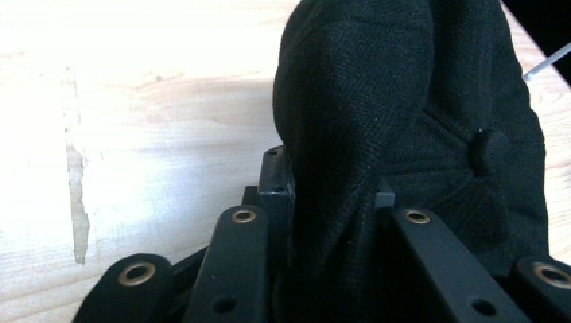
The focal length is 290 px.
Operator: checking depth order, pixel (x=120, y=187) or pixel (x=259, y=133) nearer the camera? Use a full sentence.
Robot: The nearer to the camera, of pixel (x=120, y=187) and pixel (x=259, y=133), is pixel (x=120, y=187).
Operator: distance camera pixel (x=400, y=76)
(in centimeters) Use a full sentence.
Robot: Seen from the camera, pixel (x=400, y=76) lies at a depth of 8.0 cm.
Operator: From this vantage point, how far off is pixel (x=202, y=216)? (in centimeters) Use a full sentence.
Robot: Relative to the camera, pixel (x=202, y=216) sits at a depth of 20.7 cm.
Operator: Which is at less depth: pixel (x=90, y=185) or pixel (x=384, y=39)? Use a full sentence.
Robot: Comparing pixel (x=90, y=185) with pixel (x=384, y=39), the nearer to the camera is pixel (x=384, y=39).
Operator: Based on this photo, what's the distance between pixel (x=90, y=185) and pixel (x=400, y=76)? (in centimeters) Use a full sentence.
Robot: As the crow flies, pixel (x=90, y=185) to pixel (x=400, y=76) is 20.0 cm.
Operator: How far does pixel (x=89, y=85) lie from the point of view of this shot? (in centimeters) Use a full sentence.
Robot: From the viewpoint of this photo, pixel (x=89, y=85) is 22.3 cm away.
